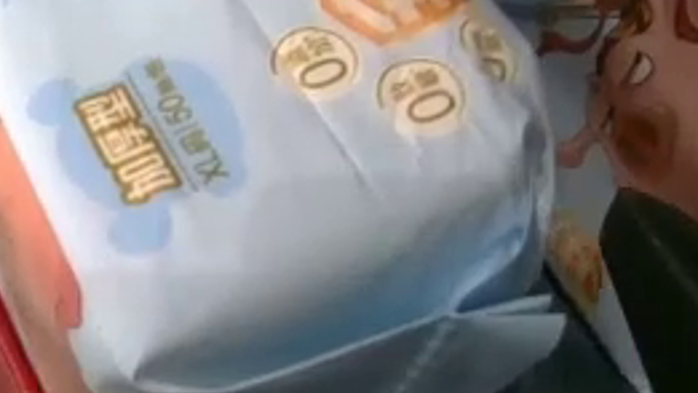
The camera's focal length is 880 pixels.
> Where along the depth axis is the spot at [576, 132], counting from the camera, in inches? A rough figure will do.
About 7 in.
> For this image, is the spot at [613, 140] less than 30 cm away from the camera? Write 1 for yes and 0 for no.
1
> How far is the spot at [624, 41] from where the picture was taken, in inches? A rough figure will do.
About 7 in.
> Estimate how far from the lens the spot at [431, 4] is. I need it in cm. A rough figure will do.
About 12 cm.
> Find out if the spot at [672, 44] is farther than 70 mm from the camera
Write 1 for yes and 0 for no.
1
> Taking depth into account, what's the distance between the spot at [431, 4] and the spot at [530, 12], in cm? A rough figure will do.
About 7 cm.
